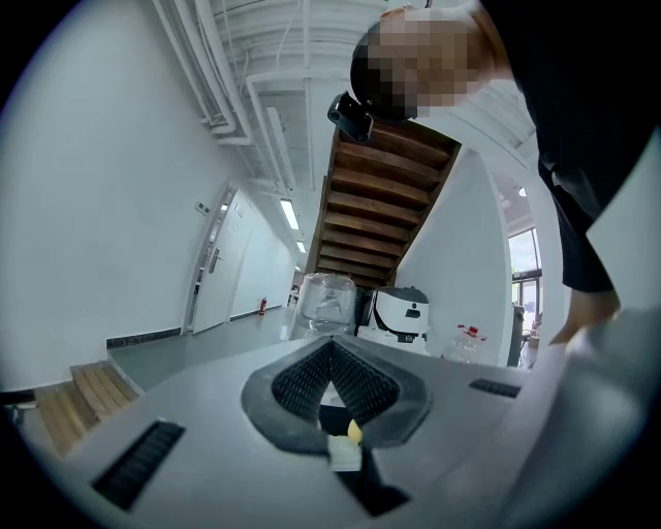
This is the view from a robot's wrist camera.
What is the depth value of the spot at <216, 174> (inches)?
58.6

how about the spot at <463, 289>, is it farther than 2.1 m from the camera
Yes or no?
No.

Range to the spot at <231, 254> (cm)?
215.3

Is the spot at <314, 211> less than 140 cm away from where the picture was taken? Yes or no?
No.

